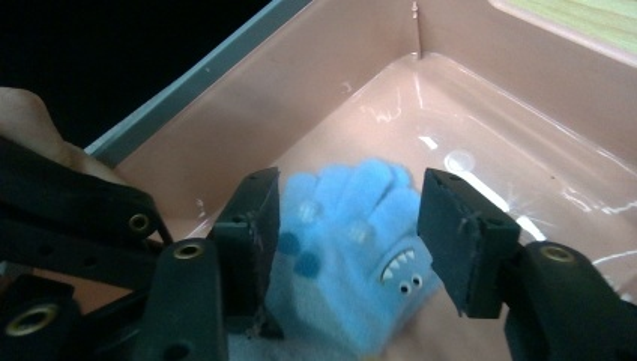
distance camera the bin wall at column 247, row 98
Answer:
Close to 185 mm.
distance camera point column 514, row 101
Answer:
Close to 187 mm.
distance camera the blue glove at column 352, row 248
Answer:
Close to 160 mm.
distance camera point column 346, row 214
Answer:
Close to 171 mm.
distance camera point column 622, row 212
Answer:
Close to 150 mm.
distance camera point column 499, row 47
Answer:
Close to 174 mm.
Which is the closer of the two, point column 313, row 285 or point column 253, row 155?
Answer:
It's point column 313, row 285.
